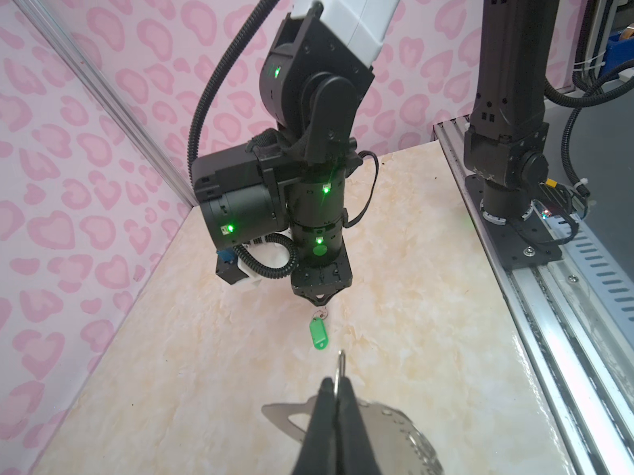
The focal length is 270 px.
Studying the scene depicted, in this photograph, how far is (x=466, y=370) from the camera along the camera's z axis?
11.83 inches

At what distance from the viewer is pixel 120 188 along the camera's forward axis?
68.6 cm

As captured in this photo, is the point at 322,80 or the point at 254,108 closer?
the point at 322,80

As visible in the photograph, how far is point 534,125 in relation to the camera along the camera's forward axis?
0.286 meters

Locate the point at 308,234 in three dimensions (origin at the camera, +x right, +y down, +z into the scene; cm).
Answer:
(-0.8, -0.3, 26.4)

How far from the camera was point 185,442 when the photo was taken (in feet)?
1.225

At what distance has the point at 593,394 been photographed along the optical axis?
0.810ft

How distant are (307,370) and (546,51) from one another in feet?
1.405

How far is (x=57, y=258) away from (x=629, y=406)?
84.7 centimetres

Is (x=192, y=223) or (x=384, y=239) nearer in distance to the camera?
(x=384, y=239)

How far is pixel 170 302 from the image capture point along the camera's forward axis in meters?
0.583

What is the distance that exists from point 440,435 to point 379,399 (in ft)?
0.228

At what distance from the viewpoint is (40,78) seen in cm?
57.5

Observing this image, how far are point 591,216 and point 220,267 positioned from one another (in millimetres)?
499

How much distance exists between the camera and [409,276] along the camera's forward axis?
40.8cm

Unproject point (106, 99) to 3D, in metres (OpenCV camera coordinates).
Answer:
(-0.489, -0.302, 0.668)

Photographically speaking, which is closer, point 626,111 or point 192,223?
point 626,111
